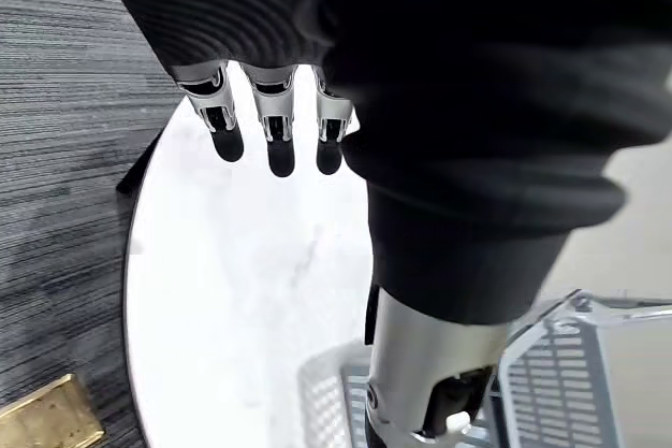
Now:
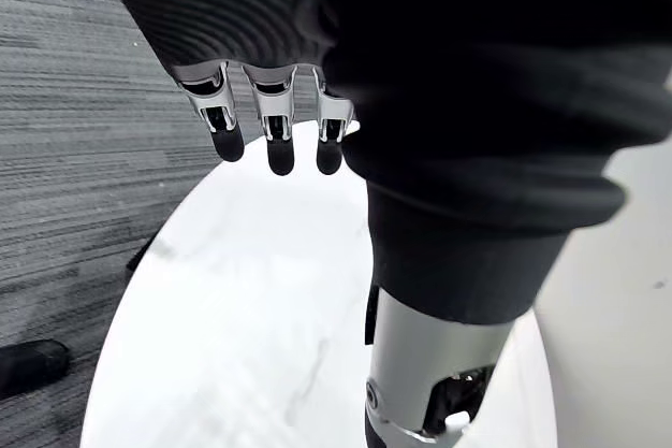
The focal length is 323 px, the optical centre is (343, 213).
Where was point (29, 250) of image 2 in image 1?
[18, 167]
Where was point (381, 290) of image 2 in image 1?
on the gripper
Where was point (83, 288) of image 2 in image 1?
[75, 207]
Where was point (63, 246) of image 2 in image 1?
[52, 165]
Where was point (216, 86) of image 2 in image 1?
on the gripper
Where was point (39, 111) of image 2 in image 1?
[12, 25]
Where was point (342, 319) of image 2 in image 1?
[341, 211]
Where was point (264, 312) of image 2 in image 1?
[278, 194]
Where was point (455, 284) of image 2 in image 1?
on the gripper
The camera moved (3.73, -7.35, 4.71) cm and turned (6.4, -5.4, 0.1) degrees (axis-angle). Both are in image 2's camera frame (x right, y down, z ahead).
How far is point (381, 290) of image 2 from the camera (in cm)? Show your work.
Match in image 1: it moves with the camera, so can't triangulate
Depth ≈ 7.6 cm
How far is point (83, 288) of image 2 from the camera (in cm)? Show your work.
Match in image 1: (75, 207)
Lens distortion: small
Corrected for the turn = (75, 207) rotated by (-6.4, 5.4, -0.1) degrees = (122, 243)
Parallax in y = 243 − 288 = -45 px
Pixels from centre = 243 − 213 = 30 px
Depth = (focal length × move down − pixels from centre × move ahead) / parallax = (323 × (-7.35) − 30 × 4.71) / (-45) = (-2374.05 − 141.3) / (-45) = -2515.35 / (-45) = 55.9 cm
